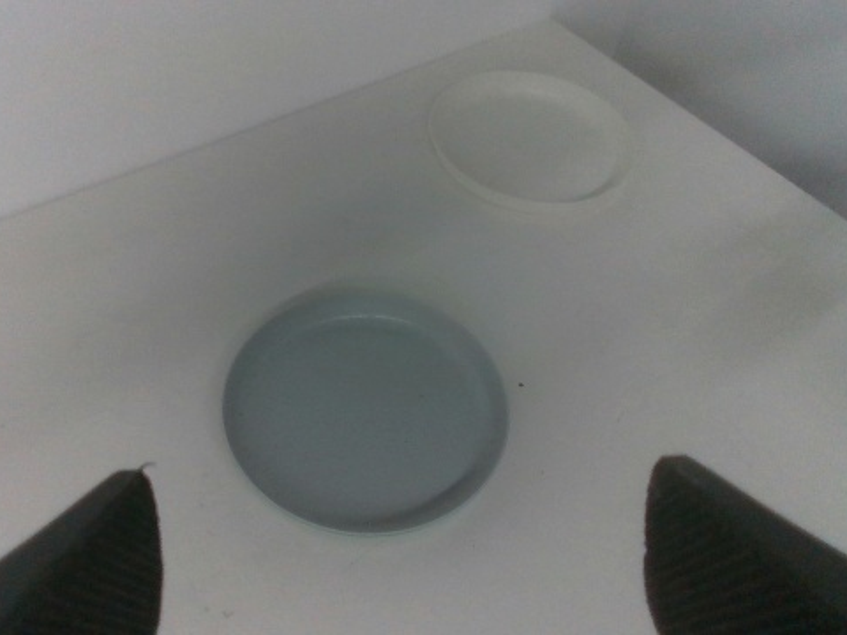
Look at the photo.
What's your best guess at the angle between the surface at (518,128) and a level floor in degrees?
2°

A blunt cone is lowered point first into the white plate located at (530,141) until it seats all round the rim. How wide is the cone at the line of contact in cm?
16.4 centimetres

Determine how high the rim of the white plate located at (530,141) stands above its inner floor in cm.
1.4 centimetres

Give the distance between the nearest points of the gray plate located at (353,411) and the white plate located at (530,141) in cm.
13.8 centimetres

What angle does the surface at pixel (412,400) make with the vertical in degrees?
88°

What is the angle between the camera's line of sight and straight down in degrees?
40°

